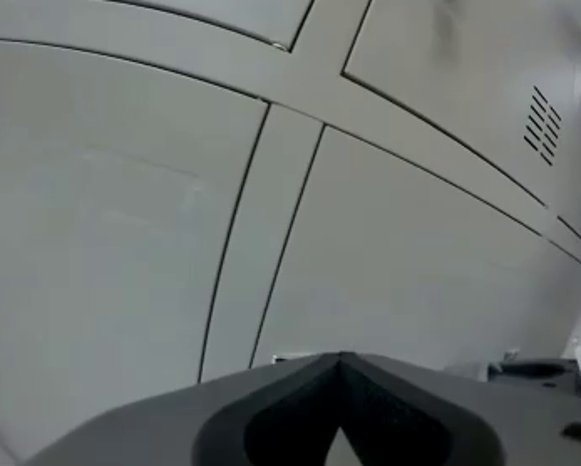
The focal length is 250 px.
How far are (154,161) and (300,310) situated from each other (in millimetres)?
115

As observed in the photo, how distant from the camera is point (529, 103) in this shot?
0.150m

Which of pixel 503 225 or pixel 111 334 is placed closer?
pixel 111 334

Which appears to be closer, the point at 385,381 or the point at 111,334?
the point at 385,381

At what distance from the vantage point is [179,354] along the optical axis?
144 millimetres

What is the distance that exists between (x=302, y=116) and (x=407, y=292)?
13.6cm

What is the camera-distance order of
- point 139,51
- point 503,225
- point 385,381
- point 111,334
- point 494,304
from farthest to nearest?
point 494,304, point 503,225, point 111,334, point 139,51, point 385,381

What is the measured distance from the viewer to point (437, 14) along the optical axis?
4.79 inches

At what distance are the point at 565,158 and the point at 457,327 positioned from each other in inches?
9.11

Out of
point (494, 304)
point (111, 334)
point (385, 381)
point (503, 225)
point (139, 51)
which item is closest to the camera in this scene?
point (385, 381)

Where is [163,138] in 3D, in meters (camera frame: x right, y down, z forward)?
(-0.064, -0.046, 0.118)

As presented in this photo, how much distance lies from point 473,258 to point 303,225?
14.6cm

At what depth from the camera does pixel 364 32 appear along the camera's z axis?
0.120 metres

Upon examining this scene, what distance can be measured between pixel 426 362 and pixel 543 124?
258 millimetres

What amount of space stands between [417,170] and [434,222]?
0.040 metres

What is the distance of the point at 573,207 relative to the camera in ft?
0.638

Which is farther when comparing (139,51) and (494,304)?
(494,304)

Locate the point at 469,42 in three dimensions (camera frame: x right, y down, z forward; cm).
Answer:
(12.5, -14.4, 13.0)

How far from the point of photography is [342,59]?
0.123m

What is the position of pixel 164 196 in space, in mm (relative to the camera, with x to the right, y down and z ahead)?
(-64, -18, 124)

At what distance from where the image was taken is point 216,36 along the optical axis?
0.362 feet

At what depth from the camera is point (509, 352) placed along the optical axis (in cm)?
22.4

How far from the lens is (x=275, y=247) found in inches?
5.53
